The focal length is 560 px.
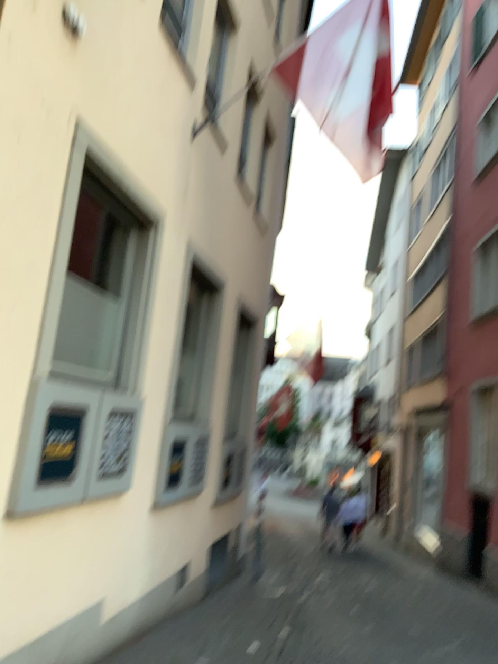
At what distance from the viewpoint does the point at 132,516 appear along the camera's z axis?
4.37 metres

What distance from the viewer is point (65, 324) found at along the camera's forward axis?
11.2 feet

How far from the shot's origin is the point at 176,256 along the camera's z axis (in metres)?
4.77

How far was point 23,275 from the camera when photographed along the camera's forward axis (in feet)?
9.22

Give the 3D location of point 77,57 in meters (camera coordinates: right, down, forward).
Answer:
(-0.97, -1.52, 3.16)

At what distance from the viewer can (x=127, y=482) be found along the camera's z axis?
13.8ft

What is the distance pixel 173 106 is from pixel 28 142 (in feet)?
7.07

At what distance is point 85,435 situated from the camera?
3.44 m

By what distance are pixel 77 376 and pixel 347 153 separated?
297cm

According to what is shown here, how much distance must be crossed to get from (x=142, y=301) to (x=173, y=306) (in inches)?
18.4

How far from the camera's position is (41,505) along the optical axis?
3051mm

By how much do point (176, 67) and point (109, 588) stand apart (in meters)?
4.18

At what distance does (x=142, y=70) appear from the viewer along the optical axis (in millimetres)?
4023

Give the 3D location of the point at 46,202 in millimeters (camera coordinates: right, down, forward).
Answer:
(-1069, -650, 2947)

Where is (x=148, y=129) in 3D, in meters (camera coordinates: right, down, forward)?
(-0.75, -1.46, 4.16)

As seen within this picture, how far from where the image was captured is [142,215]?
4.30 meters

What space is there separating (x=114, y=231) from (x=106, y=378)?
122cm

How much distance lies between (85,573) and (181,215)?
115 inches
